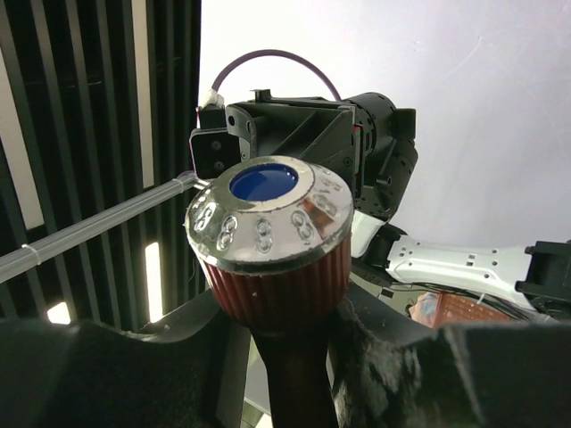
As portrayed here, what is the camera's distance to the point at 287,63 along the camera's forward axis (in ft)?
2.460

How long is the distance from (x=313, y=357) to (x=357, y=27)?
0.695m

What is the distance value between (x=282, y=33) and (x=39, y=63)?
4.517 feet

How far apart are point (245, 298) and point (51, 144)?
2065mm

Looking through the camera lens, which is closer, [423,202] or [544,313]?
[544,313]

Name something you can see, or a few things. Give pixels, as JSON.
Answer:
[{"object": "dark red-brown water faucet", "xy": [272, 241]}]

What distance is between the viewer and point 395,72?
65.8 centimetres

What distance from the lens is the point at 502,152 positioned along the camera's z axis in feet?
2.061

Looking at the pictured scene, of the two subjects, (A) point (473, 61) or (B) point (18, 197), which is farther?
(B) point (18, 197)

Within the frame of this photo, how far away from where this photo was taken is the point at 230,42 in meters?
0.793

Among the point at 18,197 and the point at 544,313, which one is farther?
the point at 18,197

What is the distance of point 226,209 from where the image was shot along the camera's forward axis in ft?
0.267

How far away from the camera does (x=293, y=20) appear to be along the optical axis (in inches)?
27.78

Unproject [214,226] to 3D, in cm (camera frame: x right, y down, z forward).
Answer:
(-1.7, 0.2, 8.0)

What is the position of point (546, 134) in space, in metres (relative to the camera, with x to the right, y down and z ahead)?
(0.438, -0.143, 0.587)

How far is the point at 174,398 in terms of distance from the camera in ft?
0.222

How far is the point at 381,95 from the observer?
12.28 inches

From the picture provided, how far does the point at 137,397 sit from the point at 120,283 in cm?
307.1
